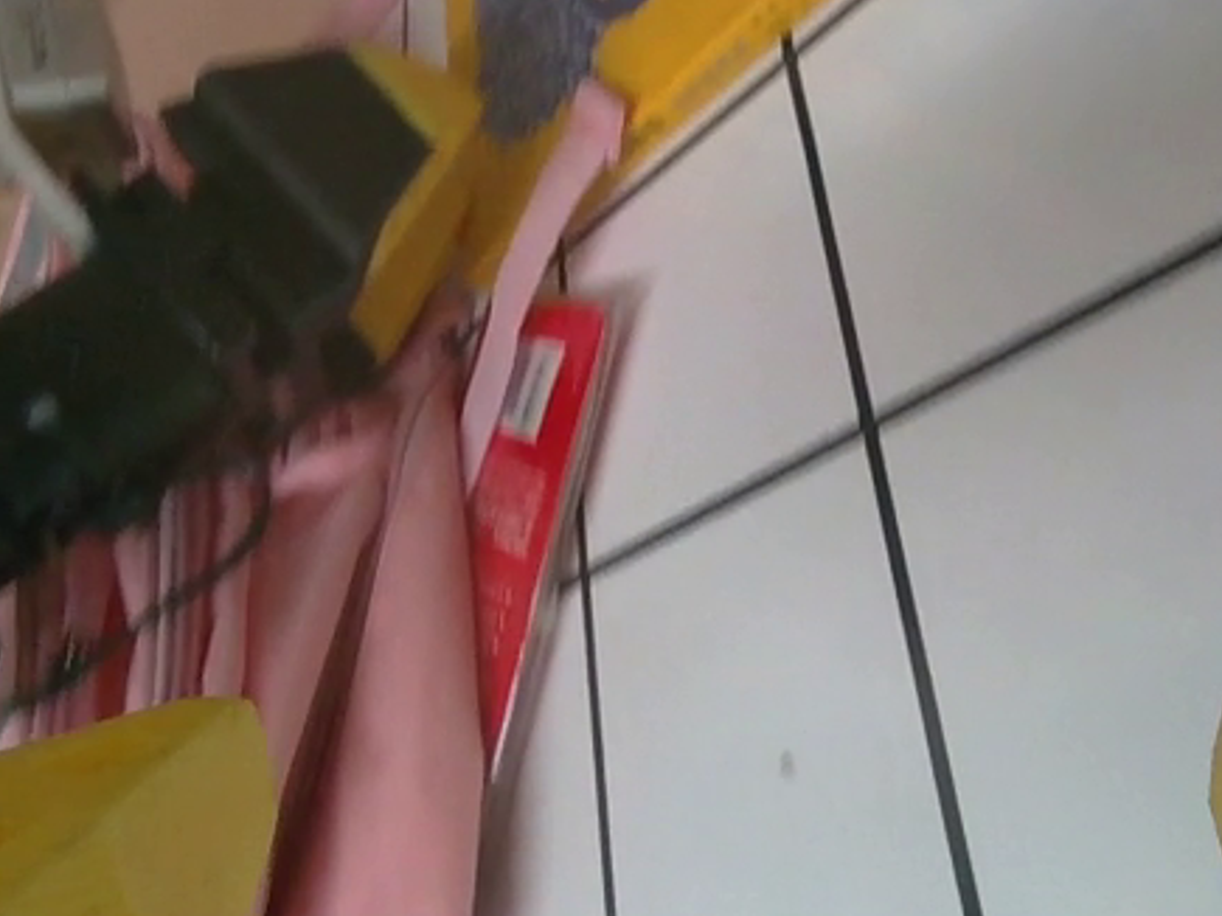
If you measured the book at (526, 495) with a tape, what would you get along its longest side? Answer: About 11.3 centimetres.
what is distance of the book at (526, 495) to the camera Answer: About 29.9 centimetres.
